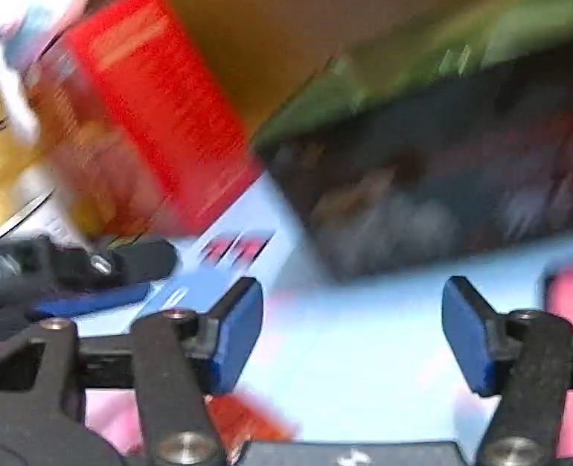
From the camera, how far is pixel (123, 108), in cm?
Around 41.5 cm.
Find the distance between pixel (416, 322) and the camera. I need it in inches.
Around 8.7 in.
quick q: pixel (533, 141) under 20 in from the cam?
Yes.
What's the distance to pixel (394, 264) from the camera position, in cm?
Around 26.1 cm.
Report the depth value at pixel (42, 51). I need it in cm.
Around 44.8 cm.
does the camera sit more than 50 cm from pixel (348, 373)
No.
